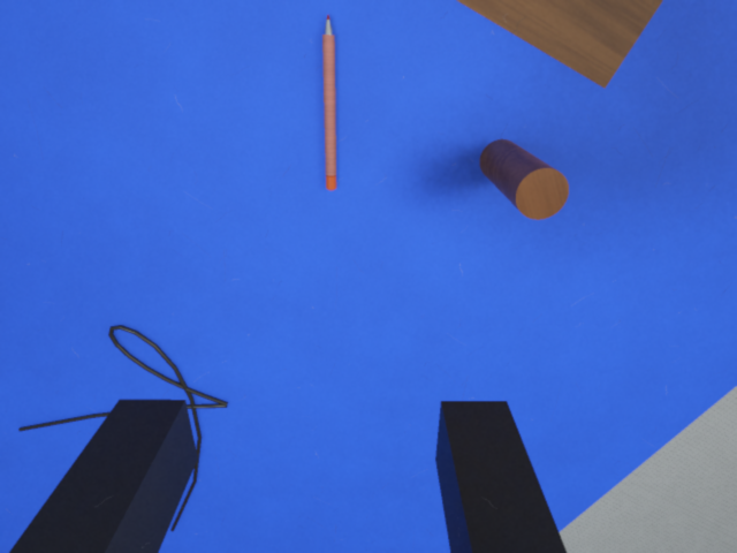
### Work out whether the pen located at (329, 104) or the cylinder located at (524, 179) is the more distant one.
The more distant is the pen.

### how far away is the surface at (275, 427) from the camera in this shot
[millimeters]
399 mm from the camera.

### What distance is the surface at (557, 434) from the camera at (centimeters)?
Maybe 40.8 cm.

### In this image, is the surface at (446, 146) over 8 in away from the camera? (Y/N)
Y

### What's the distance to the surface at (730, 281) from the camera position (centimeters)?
34.3 cm from the camera.

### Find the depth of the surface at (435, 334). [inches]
I'd estimate 14.1 in.

